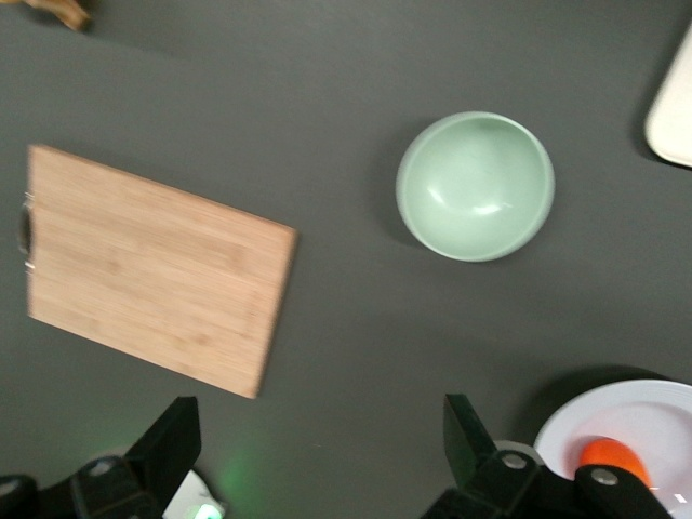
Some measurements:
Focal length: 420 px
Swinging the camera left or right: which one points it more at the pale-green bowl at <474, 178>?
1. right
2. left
1.
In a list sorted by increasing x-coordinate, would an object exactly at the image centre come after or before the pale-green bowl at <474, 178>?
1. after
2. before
2.
